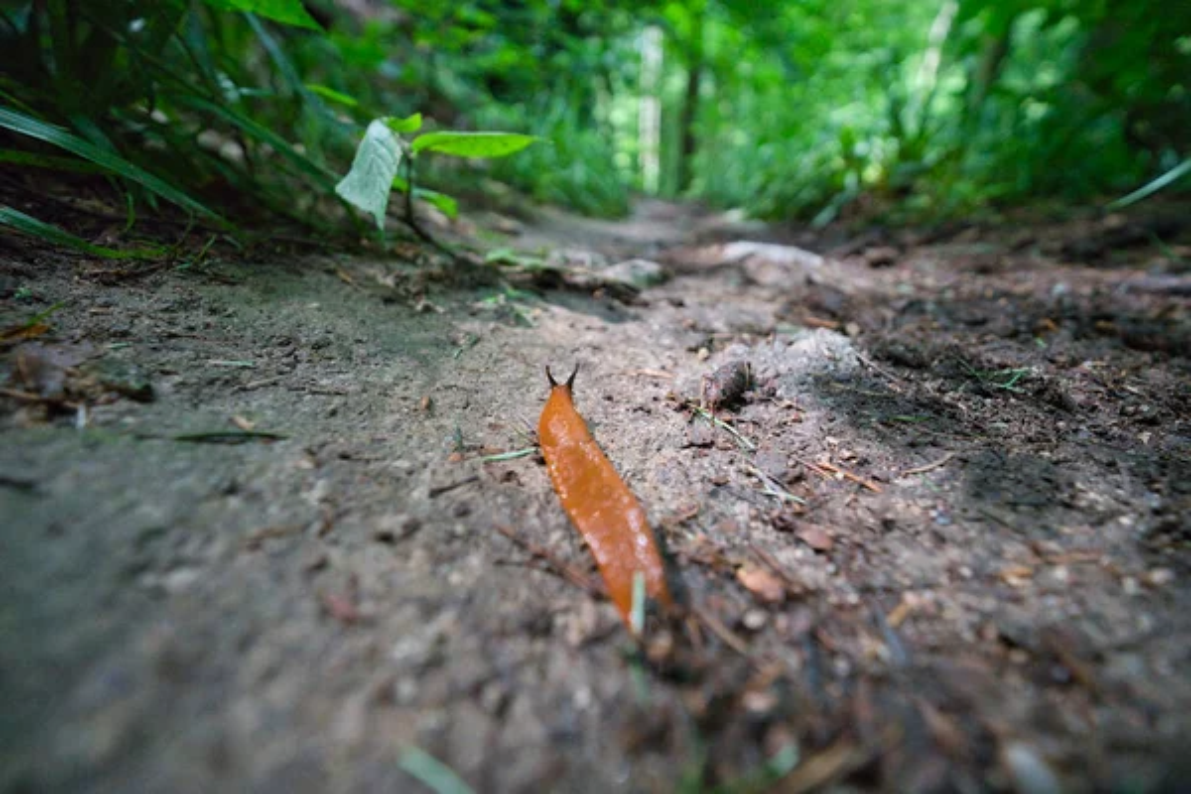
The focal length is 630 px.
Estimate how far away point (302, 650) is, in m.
0.138
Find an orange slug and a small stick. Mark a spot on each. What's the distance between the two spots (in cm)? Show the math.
Orange slug: pixel (598, 501), depth ≈ 19.1 cm
Small stick: pixel (554, 562), depth ≈ 17.3 cm
Difference in the image plane ≈ 1.8 cm
Depth difference = 19.1 - 17.3 = 1.8 cm
Straight-line distance = √(difference in the image plane² + depth difference²) = √(1.8² + 1.8²) = 2.5 cm
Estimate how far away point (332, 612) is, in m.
0.146
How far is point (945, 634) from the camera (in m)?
0.158
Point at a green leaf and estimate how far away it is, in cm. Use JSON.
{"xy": [263, 137], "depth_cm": 30.2}
